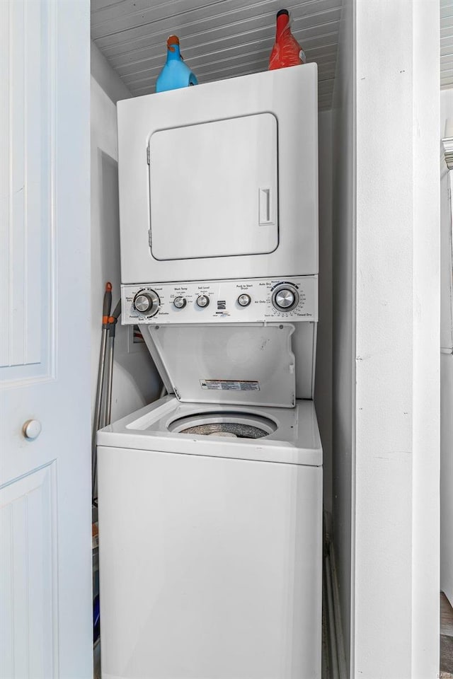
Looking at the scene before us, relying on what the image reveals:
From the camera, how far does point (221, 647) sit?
122cm

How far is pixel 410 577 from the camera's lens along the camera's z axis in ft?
3.19

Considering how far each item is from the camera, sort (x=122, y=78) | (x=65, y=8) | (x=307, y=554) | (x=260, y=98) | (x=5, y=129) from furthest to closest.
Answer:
1. (x=122, y=78)
2. (x=260, y=98)
3. (x=307, y=554)
4. (x=65, y=8)
5. (x=5, y=129)

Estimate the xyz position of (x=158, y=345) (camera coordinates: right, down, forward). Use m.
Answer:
(-0.33, 0.03, 1.76)

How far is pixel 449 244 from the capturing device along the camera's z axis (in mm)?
1742

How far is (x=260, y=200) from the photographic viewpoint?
1.42m

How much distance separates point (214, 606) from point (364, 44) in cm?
178

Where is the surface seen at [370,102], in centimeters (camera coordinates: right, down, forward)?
(39, -64, 99)

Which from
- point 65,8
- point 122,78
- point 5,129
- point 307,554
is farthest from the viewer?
point 122,78

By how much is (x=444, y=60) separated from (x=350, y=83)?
109 cm

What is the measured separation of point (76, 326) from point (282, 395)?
1080mm

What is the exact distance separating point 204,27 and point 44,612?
2186 millimetres

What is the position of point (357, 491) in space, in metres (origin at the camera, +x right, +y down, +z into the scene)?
(0.37, 0.43, 1.02)

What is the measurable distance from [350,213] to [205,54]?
1.29 meters

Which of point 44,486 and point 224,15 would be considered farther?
point 224,15

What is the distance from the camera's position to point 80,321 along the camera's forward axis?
97 cm

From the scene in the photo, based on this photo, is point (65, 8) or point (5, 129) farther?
point (65, 8)

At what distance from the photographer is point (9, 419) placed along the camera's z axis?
732mm

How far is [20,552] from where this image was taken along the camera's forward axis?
0.78 m

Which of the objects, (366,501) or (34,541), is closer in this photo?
(34,541)

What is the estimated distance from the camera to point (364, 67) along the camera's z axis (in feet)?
3.25

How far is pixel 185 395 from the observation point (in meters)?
1.90

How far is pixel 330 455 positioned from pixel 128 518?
135 centimetres
